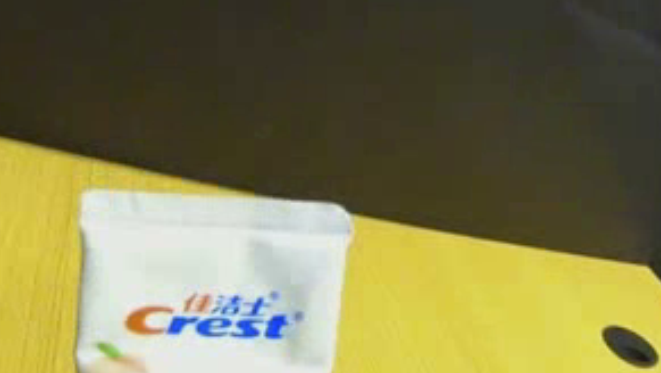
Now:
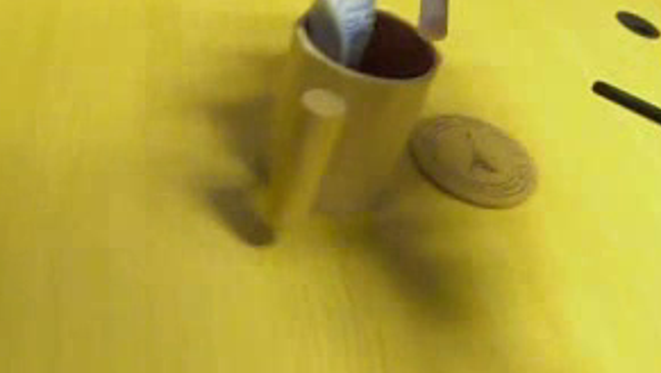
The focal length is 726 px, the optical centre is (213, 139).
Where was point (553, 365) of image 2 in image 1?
out of view
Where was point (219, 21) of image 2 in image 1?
out of view
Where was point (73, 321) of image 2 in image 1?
out of view
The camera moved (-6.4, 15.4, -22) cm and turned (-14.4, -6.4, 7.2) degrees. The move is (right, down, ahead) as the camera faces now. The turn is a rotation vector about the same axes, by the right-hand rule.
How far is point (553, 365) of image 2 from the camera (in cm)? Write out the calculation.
Match in image 1: out of view, so can't triangulate
Depth by eye ≈ 33.3 cm
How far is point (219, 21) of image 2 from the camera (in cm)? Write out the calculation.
Match in image 1: out of view, so can't triangulate
Depth by eye ≈ 53.4 cm
